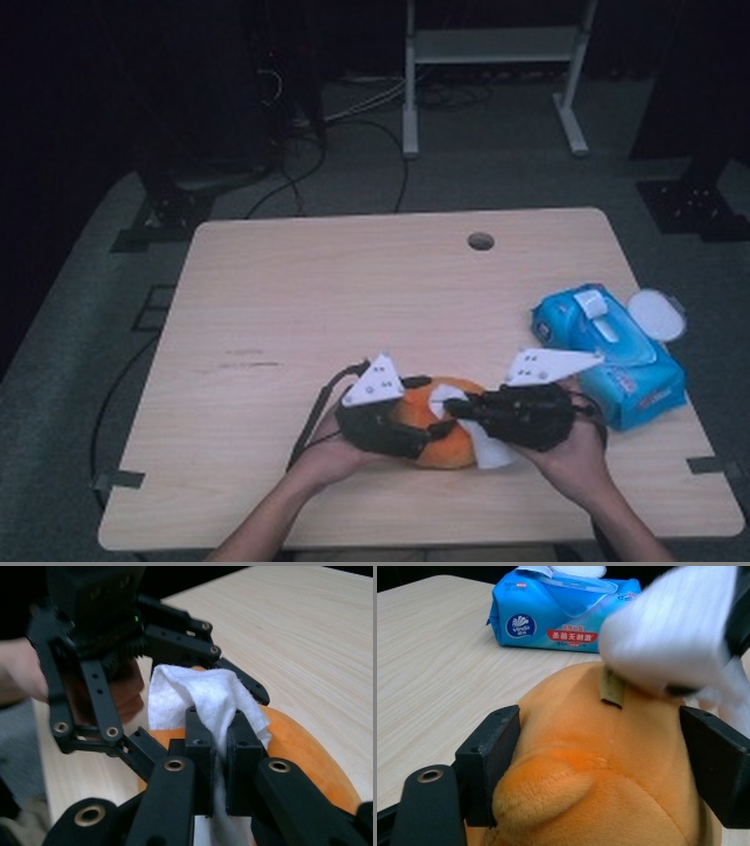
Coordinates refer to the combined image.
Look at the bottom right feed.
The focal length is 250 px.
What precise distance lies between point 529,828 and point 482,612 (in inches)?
15.87

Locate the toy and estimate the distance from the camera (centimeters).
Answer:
(603, 794), 6.3 centimeters

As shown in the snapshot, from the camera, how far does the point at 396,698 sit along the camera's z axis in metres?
0.249

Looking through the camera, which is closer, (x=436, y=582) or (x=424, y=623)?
(x=424, y=623)

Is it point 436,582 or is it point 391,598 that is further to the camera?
point 436,582

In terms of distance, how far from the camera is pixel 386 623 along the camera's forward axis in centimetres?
36.2

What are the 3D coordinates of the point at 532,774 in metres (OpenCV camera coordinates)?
(-0.008, 0.017, 0.064)

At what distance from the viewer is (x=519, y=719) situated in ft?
0.309

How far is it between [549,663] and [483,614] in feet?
0.551

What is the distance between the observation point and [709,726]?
2.94 inches

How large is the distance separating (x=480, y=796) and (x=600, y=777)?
3.2 centimetres

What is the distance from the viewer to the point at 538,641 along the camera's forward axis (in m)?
0.311

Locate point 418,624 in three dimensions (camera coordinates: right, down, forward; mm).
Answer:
(-203, -114, 364)

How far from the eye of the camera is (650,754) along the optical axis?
0.238 ft

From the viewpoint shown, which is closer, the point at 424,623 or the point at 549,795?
the point at 549,795

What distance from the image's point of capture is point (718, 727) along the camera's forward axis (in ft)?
0.242

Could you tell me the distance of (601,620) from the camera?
293mm
